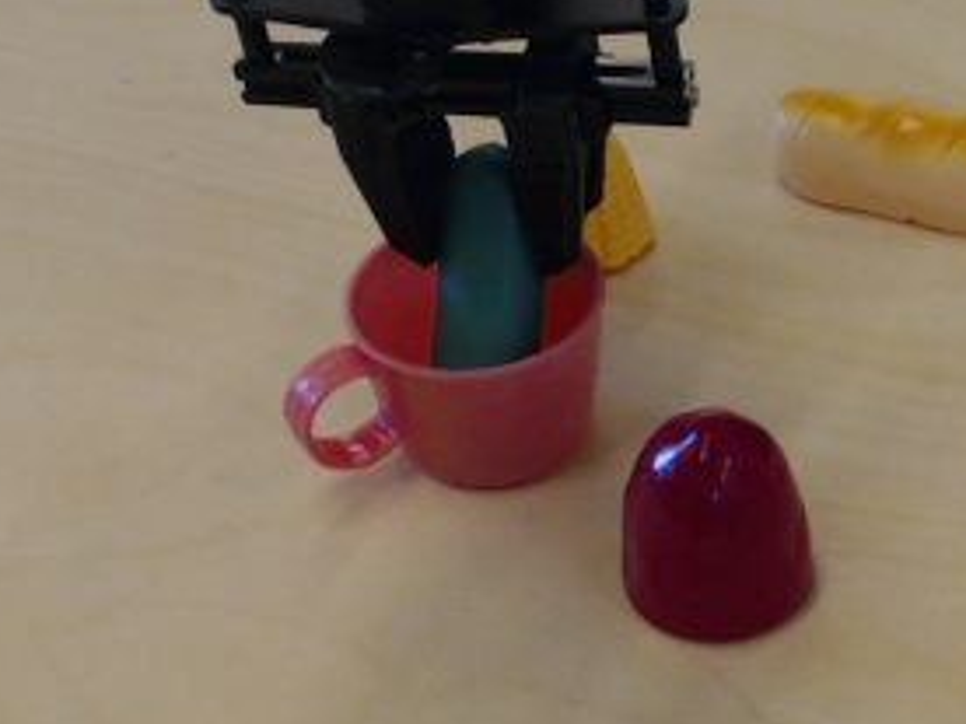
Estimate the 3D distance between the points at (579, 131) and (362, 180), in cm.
5.4
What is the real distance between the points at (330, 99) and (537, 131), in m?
0.04
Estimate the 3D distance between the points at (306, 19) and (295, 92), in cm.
2.6
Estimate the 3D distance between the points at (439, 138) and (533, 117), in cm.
5.1
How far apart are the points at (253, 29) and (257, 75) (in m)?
0.01
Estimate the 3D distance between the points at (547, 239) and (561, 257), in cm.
0.6
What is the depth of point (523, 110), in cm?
44.5
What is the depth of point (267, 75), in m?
0.46
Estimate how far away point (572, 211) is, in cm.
46.6
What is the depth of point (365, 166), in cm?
46.6
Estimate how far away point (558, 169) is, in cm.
45.5
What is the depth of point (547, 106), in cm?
44.2
